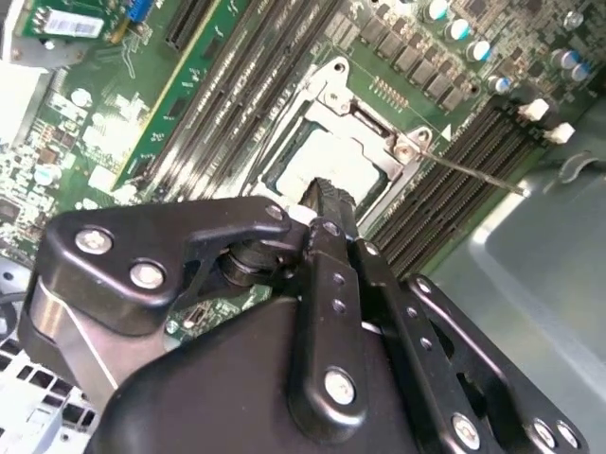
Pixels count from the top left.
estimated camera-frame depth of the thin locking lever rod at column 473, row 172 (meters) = 0.20
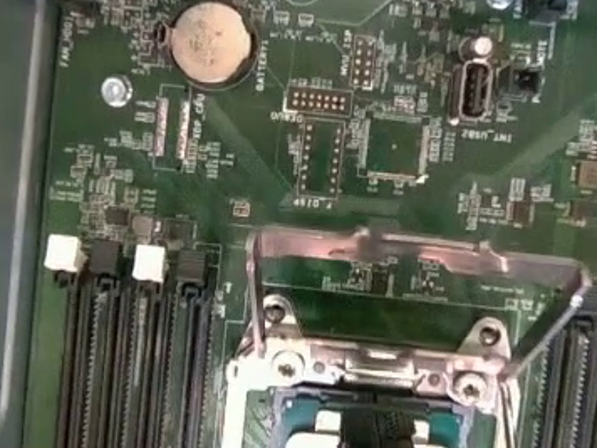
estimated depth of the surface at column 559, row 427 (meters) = 0.17
